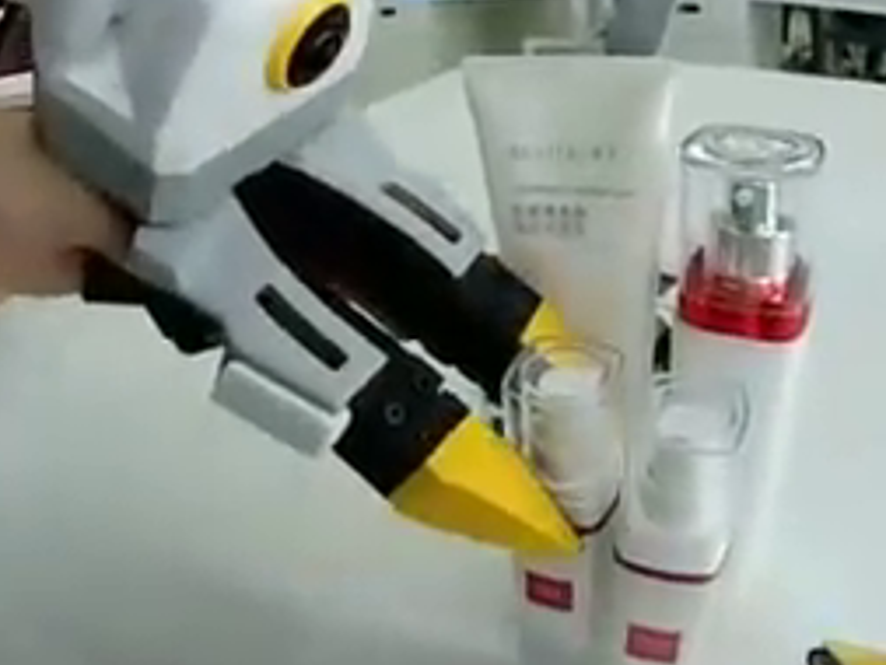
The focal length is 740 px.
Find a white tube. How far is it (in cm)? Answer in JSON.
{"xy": [572, 127], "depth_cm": 19.6}
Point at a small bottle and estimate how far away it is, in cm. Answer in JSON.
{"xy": [681, 505], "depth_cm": 15.8}
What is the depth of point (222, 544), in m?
0.318
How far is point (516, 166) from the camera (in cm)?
20.9
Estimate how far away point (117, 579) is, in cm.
30.5
